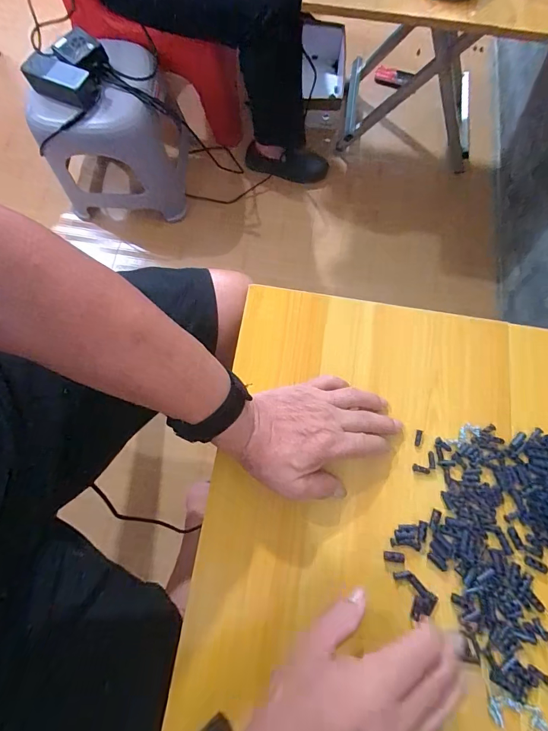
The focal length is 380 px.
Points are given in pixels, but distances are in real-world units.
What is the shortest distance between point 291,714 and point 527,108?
1.54 metres

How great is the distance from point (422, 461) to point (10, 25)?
209.7 cm

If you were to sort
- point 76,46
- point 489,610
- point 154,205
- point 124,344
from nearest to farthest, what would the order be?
point 124,344, point 489,610, point 76,46, point 154,205

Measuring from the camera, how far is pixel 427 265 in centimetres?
103.8

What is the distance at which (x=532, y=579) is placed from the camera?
37.7cm

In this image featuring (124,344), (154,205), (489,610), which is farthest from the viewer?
(154,205)

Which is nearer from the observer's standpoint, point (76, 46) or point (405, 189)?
point (76, 46)

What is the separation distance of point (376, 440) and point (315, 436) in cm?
6.9

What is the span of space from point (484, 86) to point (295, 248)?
0.91 meters

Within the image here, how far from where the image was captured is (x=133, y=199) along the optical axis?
985 mm

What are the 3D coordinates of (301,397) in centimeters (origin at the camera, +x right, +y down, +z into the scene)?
(2.8, 2.6, 38.5)

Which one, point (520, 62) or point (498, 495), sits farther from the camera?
point (520, 62)

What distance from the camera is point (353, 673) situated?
29.0 centimetres

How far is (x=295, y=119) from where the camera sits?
0.94 meters

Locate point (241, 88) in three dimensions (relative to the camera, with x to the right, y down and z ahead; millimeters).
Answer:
(-87, -760, 919)

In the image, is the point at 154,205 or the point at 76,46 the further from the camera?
the point at 154,205

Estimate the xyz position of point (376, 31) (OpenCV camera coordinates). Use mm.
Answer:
(301, -975, 955)

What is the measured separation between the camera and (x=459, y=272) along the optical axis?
101.5 centimetres

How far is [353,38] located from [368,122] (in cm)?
34.1

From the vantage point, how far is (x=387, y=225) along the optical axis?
1.05m

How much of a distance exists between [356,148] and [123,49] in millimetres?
690

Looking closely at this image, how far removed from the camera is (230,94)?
0.94 m

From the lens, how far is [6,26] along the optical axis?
4.335 feet
